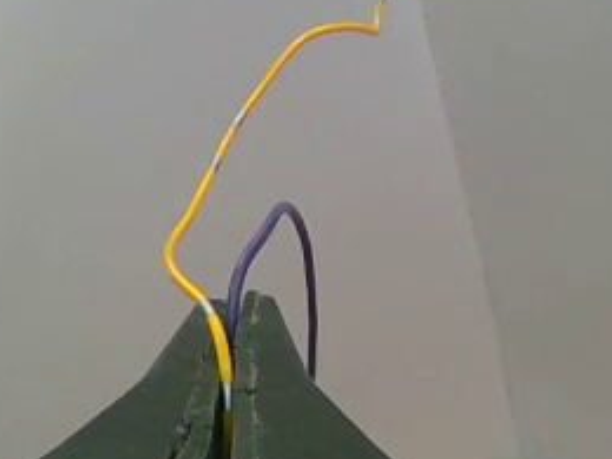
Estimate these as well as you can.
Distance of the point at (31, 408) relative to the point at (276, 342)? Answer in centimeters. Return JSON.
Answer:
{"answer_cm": 68.2}
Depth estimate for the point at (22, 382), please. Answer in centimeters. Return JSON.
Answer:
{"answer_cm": 74.8}
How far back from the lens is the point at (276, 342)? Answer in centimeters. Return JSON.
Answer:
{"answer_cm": 12.0}
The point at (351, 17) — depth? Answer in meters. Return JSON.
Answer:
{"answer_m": 0.851}
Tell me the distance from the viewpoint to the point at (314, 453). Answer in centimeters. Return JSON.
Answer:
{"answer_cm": 8.6}
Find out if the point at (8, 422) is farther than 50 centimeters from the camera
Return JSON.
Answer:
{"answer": true}
